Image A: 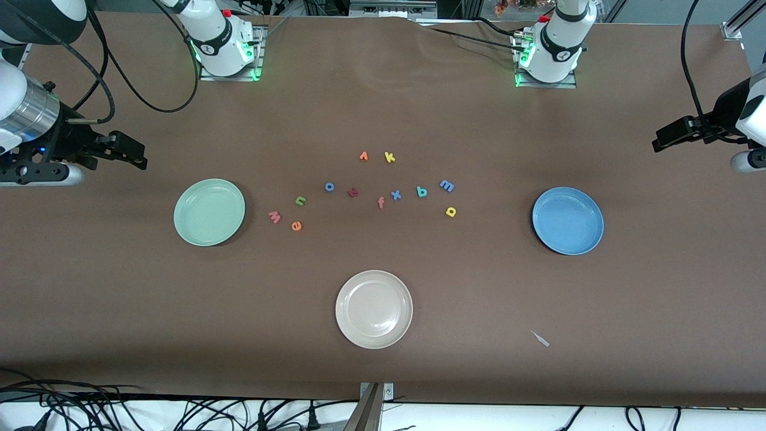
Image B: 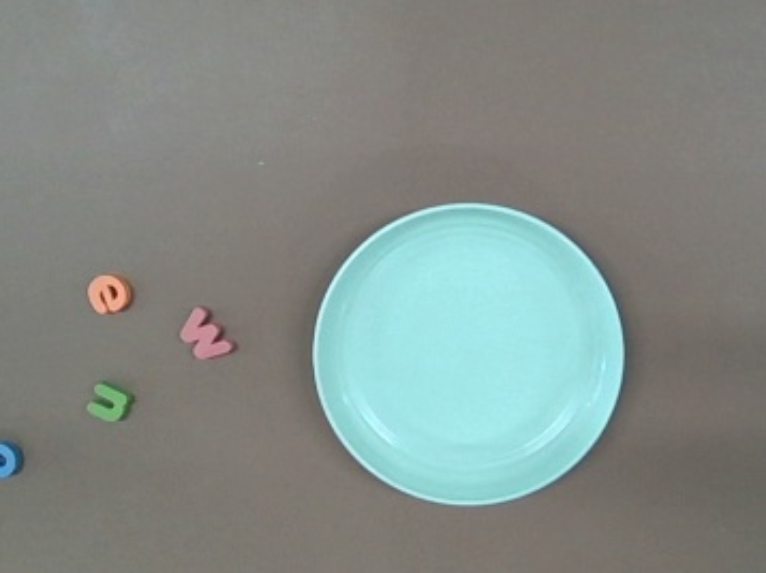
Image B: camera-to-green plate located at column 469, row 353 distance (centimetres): 54.9
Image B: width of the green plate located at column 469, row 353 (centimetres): 19.8
